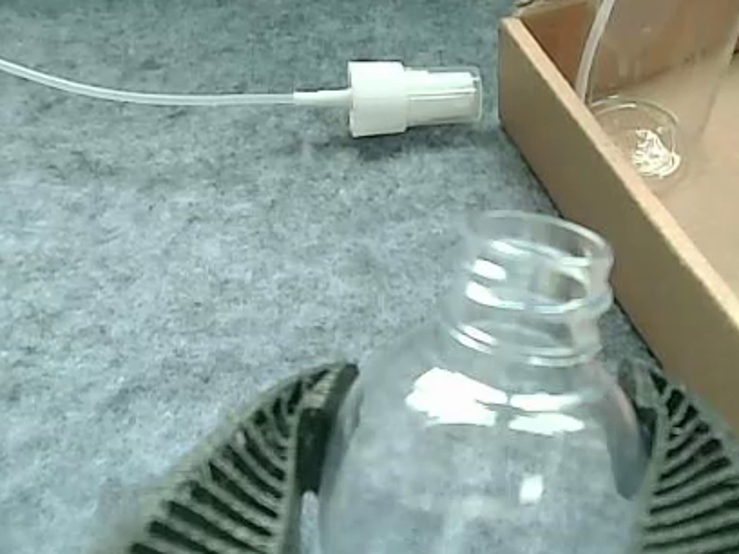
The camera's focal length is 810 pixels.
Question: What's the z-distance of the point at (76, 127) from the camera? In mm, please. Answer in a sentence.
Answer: From the lens, the point at (76, 127) is about 272 mm away.

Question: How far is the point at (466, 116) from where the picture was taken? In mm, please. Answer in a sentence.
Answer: The point at (466, 116) sits 257 mm from the camera.

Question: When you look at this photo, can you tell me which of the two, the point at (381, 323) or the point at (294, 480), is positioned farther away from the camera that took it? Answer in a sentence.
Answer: Between the point at (294, 480) and the point at (381, 323), the one that lies farther from the camera is the point at (381, 323).

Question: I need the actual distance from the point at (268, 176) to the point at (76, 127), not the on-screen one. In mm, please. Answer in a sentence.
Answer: The point at (268, 176) and the point at (76, 127) sit about 67 mm from each other.

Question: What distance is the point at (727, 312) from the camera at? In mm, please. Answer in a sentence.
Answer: The z-distance from the camera to the point at (727, 312) is 168 mm.

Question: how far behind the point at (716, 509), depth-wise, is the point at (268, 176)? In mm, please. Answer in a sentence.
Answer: The distance from the camera to the point at (268, 176) exceeds that to the point at (716, 509) by 165 mm.

